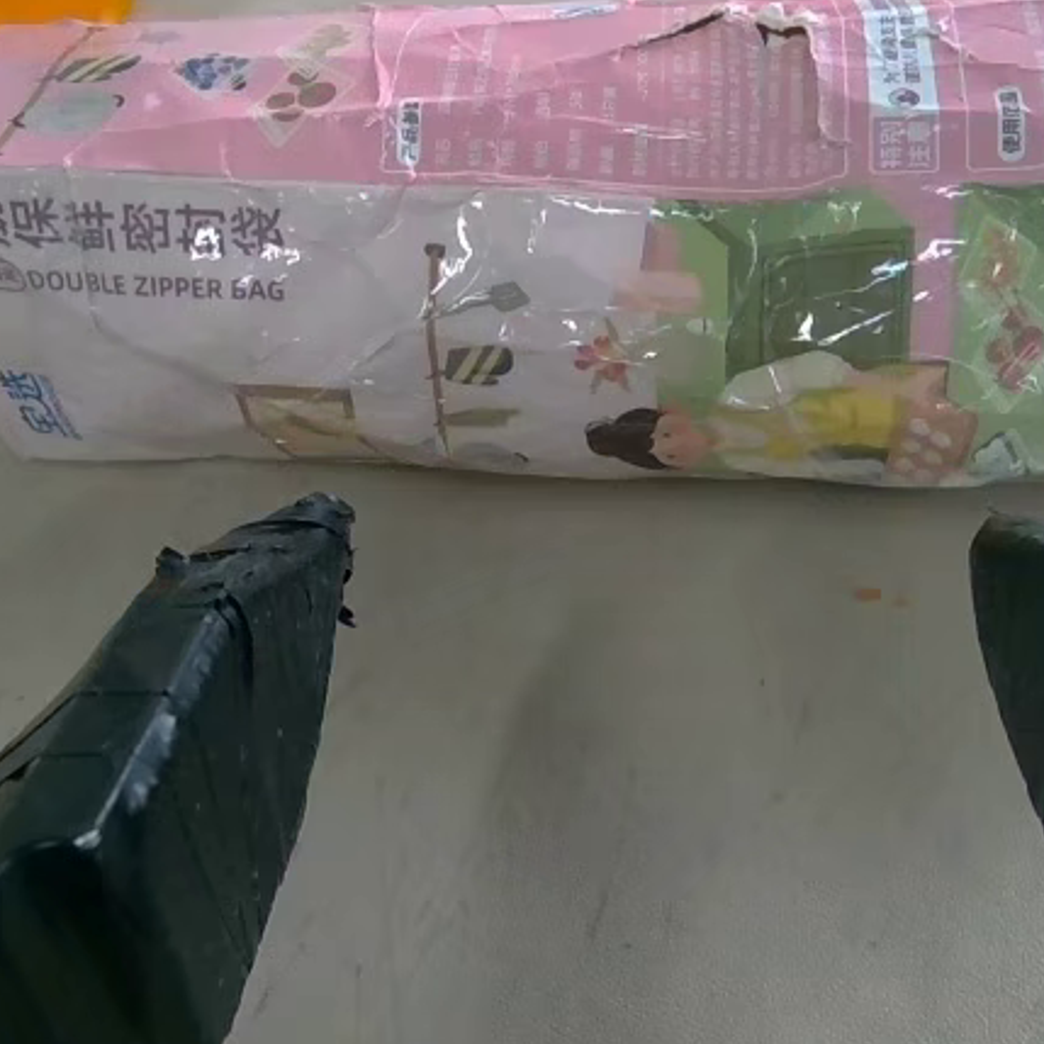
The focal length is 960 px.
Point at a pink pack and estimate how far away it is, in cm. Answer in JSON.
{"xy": [765, 229], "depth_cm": 13.3}
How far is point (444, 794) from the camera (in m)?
0.134
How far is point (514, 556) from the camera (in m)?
0.159
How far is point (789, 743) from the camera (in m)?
0.134
